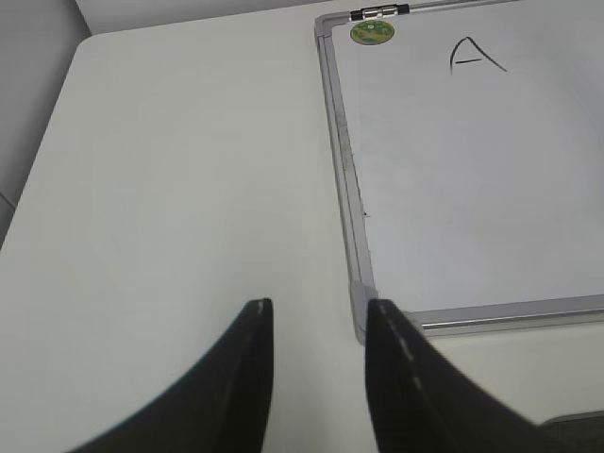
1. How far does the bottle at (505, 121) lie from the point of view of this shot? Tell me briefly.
I don't see any bottle in this image.
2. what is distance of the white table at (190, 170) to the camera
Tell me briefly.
The white table at (190, 170) has a depth from the camera of 48.4 centimeters.
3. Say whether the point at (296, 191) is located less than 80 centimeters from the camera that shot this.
Yep
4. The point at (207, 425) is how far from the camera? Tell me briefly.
The estimated depth of the point at (207, 425) from the camera is 6.7 centimeters.
